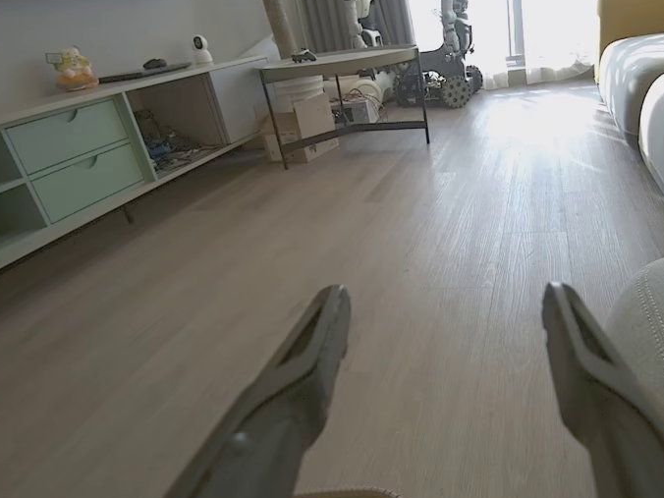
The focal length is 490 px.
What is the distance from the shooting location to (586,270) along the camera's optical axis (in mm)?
1049

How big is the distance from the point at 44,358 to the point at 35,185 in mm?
551

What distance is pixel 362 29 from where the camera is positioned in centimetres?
330.6

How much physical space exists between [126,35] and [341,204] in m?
1.30

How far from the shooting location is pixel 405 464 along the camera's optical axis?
734 millimetres

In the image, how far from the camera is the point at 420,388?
0.86 m

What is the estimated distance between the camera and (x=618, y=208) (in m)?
1.28

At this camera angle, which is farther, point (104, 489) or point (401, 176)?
point (401, 176)

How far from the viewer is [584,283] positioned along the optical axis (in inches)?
39.56

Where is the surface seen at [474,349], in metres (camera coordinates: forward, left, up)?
(0.916, -0.272, -0.195)

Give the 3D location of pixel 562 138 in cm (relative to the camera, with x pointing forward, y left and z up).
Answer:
(198.6, -100.6, 48.2)

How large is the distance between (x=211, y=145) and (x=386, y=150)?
793mm

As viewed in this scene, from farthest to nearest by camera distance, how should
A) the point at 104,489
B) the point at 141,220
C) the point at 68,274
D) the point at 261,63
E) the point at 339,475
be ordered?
the point at 261,63
the point at 141,220
the point at 68,274
the point at 104,489
the point at 339,475

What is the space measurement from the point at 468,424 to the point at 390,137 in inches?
81.70

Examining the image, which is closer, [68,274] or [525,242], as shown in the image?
[525,242]

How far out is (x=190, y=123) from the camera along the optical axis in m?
2.32

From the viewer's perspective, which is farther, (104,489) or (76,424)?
(76,424)

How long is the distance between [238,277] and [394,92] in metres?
2.52

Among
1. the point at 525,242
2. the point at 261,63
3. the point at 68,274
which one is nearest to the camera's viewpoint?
the point at 525,242

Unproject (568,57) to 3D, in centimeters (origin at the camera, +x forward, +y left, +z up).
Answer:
(334.7, -175.9, 144.7)

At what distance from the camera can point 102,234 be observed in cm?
209.9

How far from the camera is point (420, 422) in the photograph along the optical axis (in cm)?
79.5

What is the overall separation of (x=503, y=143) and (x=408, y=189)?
0.63 m
